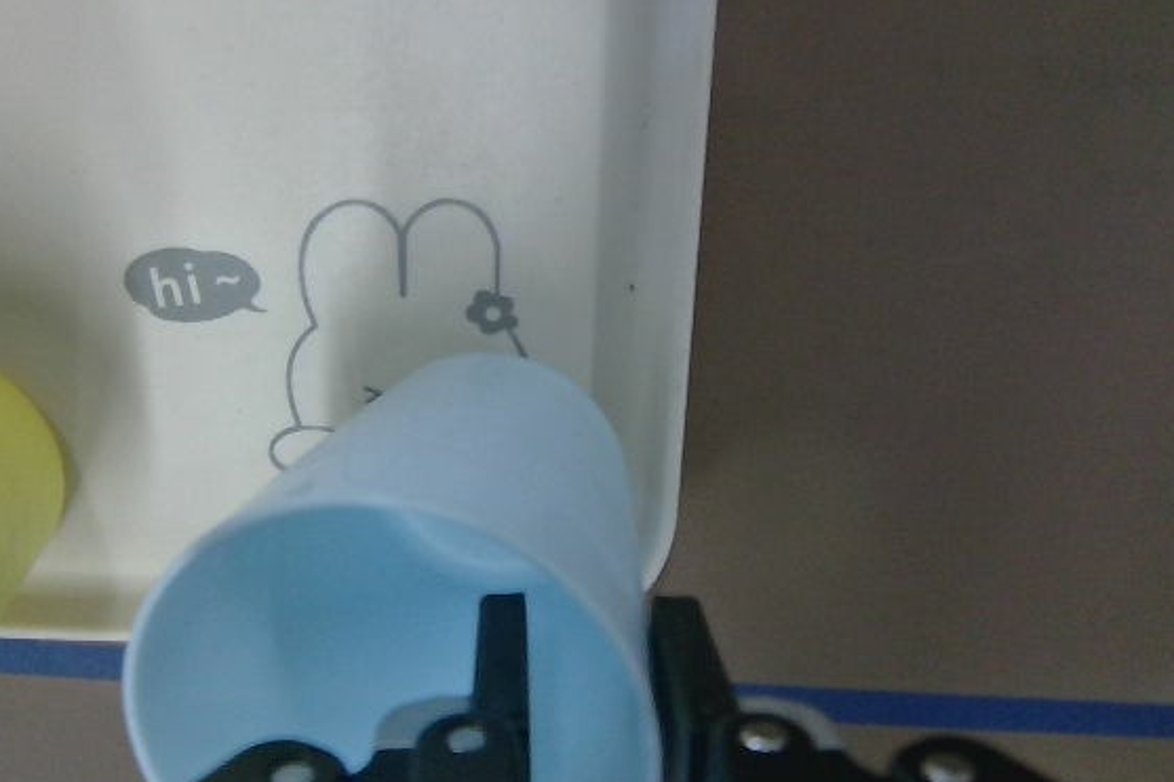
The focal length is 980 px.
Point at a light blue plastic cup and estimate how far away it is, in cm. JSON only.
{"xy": [321, 612], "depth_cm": 19.5}
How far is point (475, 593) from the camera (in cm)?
21.8
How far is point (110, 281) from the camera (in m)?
0.207
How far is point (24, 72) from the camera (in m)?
0.194
